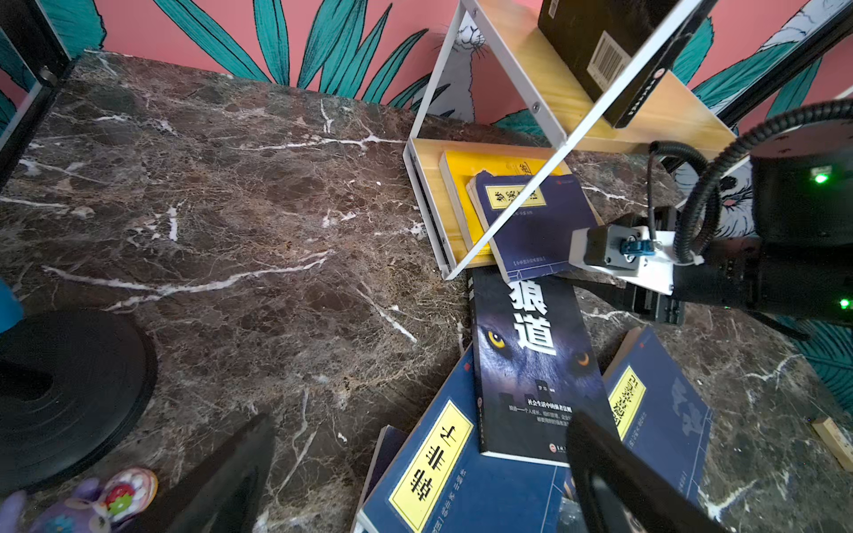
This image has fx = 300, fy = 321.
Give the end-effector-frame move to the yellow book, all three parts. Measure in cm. 6 cm right, 1 cm up and 35 cm forward
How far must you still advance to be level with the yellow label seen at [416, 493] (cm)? 6 cm
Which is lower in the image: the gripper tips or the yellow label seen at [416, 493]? the yellow label seen at [416, 493]
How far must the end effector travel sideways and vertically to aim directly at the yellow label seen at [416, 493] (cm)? 0 cm right and 15 cm down
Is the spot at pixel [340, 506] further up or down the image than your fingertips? down
